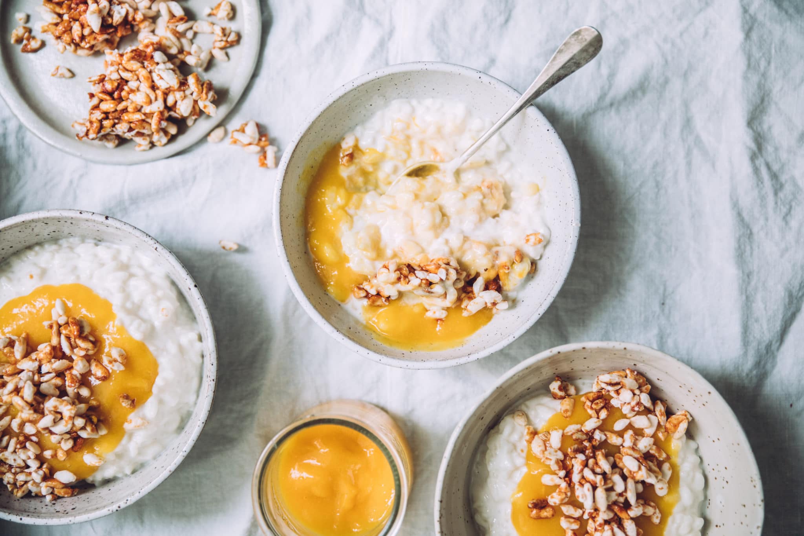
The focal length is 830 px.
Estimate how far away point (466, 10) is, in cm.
47.0
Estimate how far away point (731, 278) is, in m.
0.47
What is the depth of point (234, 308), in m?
0.47
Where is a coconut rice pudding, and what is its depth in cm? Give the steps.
Pixel: (424, 225)
Edge pixels: (380, 112), (467, 336)
Span in pixels = √((467 − 380)² + (336 − 112)²) = 240 px
True span ≈ 12.6 cm
Distance from the camera = focal length × true span ÷ span in pixels = 830 × 12.6 ÷ 240 = 43.6 cm
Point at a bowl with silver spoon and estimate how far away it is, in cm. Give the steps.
Pixel: (512, 135)
Edge pixels: (297, 297), (601, 41)
Span in pixels = √((601 − 297)² + (297 − 41)²) = 397 px
True span ≈ 20.5 cm
Distance from the camera = focal length × true span ÷ span in pixels = 830 × 20.5 ÷ 397 = 42.9 cm
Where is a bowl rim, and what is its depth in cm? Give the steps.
Pixel: (333, 329)
Edge pixels: (381, 68), (461, 362)
Span in pixels = √((461 − 381)² + (362 − 68)²) = 305 px
True span ≈ 15.3 cm
Distance from the camera = focal length × true span ÷ span in pixels = 830 × 15.3 ÷ 305 = 41.6 cm
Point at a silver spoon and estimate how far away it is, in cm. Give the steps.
Pixel: (542, 83)
Edge pixels: (391, 185), (598, 33)
Span in pixels = √((598 − 391)² + (185 − 33)²) = 257 px
True span ≈ 12.6 cm
Distance from the camera = focal length × true span ÷ span in pixels = 830 × 12.6 ÷ 257 = 40.7 cm
